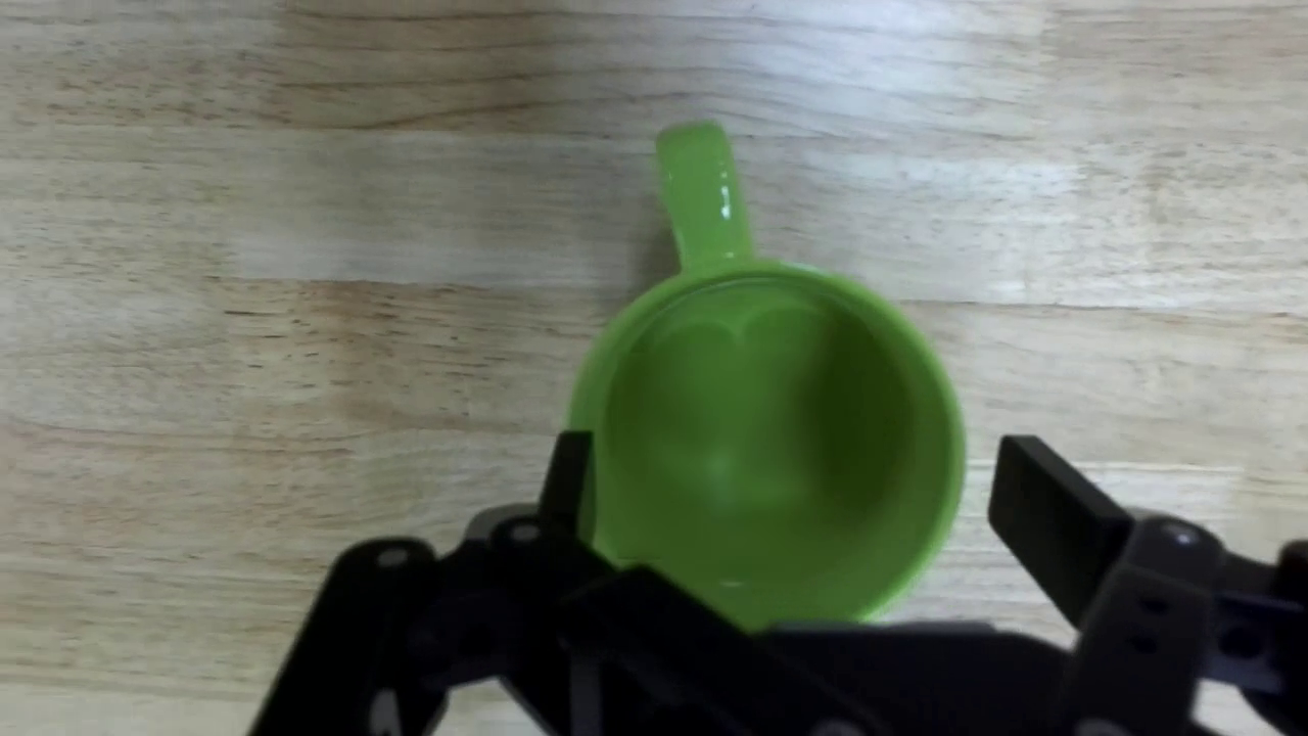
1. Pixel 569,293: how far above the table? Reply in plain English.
Pixel 569,293 is 0.000 m above the table.
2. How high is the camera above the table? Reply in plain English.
The camera is 0.252 m above the table.
